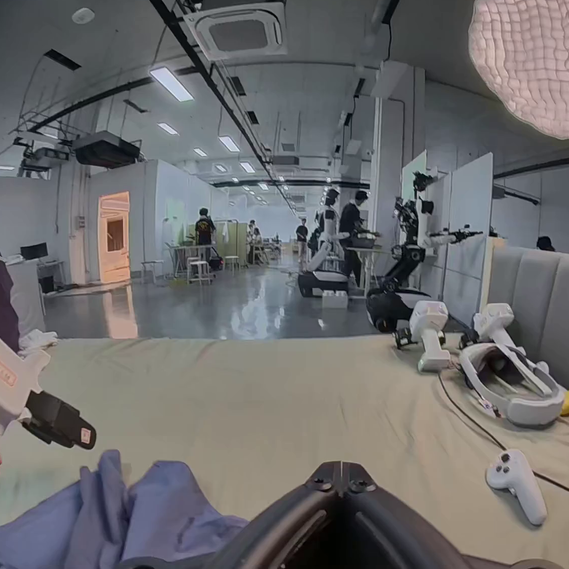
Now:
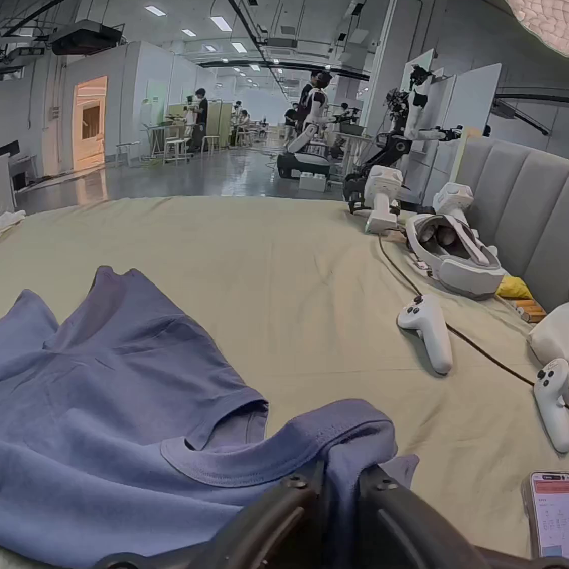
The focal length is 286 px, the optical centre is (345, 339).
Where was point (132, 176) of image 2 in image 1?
[158, 296]
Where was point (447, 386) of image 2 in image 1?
[545, 534]
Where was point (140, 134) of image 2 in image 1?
[163, 253]
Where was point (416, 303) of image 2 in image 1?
[503, 462]
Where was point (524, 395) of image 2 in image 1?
out of view
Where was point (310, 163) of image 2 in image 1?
[330, 281]
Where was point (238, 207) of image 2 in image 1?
[288, 355]
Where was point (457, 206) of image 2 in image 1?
[500, 326]
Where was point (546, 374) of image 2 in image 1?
out of view
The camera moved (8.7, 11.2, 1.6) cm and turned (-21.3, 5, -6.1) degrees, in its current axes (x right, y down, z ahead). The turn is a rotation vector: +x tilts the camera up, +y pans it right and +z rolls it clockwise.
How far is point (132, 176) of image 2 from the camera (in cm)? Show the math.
Match in image 1: (158, 296)
Lens distortion: too large to triangulate
Estimated depth ≈ 318.3 cm
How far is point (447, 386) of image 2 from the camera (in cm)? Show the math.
Match in image 1: (545, 534)
Lens distortion: too large to triangulate
Estimated depth ≈ 34.1 cm
